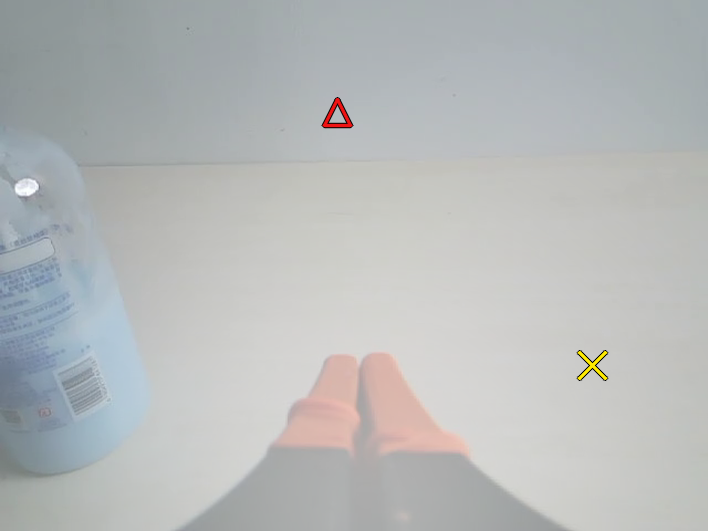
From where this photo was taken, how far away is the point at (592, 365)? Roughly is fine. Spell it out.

Thirty-seven centimetres.

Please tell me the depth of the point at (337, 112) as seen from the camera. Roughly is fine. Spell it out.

Sixty-five centimetres.

